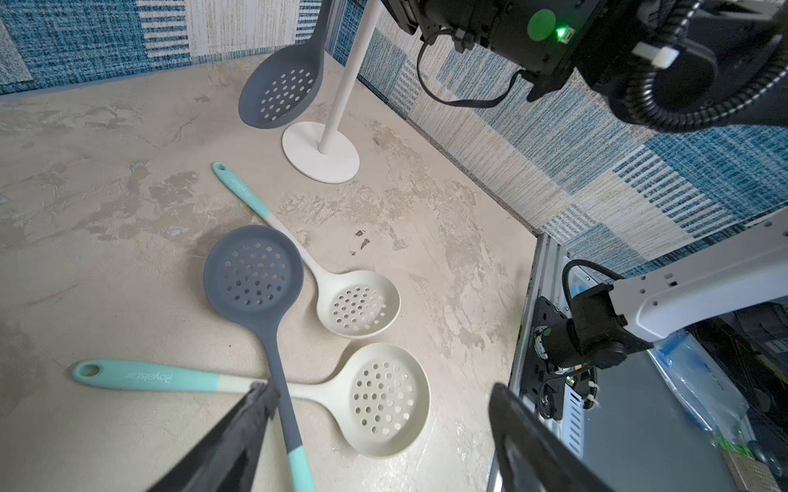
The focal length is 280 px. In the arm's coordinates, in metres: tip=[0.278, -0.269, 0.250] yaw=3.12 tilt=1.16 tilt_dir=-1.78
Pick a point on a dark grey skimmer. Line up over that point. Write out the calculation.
Dark grey skimmer: pixel (253, 272)
Going straight down, the gripper lands at: (290, 437)
Error right in the image ≈ -0.070 m
Error up in the image ≈ 0.145 m
Image right, in the arm's axes = (cos(yaw), sin(yaw)) = (cos(3.12), sin(3.12)) = (-1.000, 0.022)
Image up, in the arm's axes = (-sin(yaw), cos(yaw)) = (-0.022, -1.000)
Move = error right · image right + error up · image up = -0.070 · (-1.000, 0.022) + 0.145 · (-0.022, -1.000) = (0.067, -0.147) m
Target = tip + move = (0.278, -0.269) + (0.067, -0.147) = (0.345, -0.416) m
Length of the move = √(0.067² + (-0.147)²) = 0.162 m
Already lined up (within 0.02 m)? 0.162 ≥ 0.02, so no
